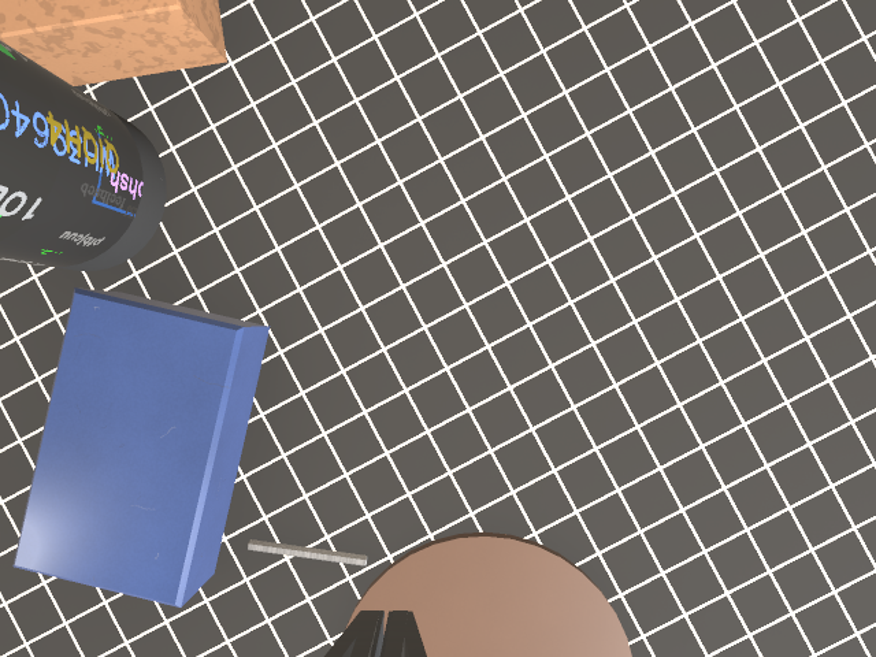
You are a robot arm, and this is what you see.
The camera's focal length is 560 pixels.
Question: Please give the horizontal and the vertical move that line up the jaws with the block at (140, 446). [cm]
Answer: 7.9 centimetres left and 2.0 centimetres up

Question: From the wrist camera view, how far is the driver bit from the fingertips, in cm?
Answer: roughly 9.6 centimetres

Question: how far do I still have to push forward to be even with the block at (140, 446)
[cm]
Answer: roughly 6.4 centimetres

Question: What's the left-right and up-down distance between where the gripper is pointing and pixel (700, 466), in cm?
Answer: 9.6 centimetres right and 0.9 centimetres up

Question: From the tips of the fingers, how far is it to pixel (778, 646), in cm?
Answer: roughly 15.9 centimetres

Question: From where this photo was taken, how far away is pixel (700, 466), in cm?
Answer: roughly 18.9 centimetres

